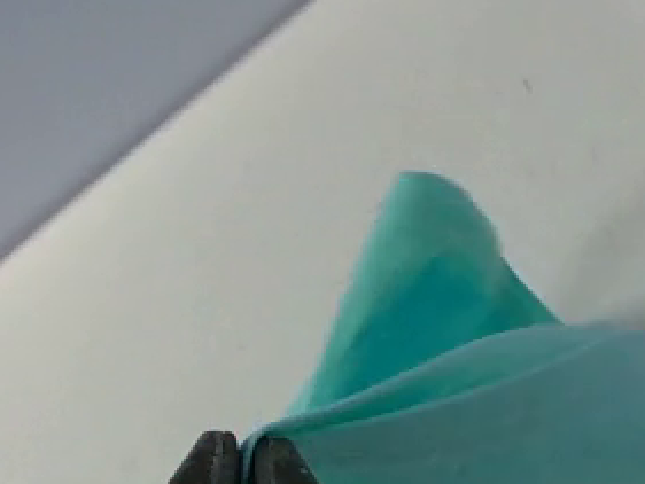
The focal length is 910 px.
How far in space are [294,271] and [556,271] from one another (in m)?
0.17

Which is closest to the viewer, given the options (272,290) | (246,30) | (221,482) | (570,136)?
(221,482)

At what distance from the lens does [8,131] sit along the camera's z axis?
664 mm

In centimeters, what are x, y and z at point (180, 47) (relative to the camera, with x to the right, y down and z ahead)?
(-10.2, -13.7, 65.0)

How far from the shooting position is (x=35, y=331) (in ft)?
2.28

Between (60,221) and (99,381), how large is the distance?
0.17 meters

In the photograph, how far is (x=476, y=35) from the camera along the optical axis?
544 millimetres

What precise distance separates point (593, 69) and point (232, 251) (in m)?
0.24

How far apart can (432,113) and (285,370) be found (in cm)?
17.2

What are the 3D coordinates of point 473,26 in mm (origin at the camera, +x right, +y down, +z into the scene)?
(87, -124, 547)

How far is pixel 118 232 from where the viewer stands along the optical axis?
679 mm

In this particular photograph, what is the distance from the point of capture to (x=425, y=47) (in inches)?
22.21

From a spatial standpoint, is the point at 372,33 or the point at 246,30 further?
the point at 246,30

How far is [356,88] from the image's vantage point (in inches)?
23.06

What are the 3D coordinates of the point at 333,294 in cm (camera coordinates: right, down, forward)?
(0.6, 3.1, 53.1)

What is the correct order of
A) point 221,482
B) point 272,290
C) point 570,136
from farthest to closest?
point 272,290, point 570,136, point 221,482

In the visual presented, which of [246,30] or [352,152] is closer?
[352,152]

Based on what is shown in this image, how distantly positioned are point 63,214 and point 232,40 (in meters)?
0.21

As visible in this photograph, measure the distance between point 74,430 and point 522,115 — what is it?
1.201 feet

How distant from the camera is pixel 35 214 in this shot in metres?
0.74

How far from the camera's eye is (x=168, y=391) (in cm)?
58.2

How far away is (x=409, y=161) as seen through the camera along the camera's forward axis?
1.762ft

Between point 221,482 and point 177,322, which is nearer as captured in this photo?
point 221,482
